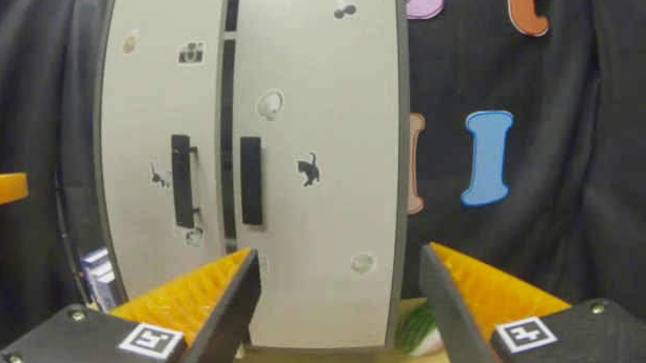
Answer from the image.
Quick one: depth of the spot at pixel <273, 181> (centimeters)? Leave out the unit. 50.8
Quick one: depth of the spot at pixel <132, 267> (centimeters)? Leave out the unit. 51.4
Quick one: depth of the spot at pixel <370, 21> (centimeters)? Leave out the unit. 46.9
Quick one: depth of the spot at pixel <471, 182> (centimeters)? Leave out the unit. 93.5
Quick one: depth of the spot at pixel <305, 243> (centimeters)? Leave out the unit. 53.3
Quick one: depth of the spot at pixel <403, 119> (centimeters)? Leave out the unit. 50.8
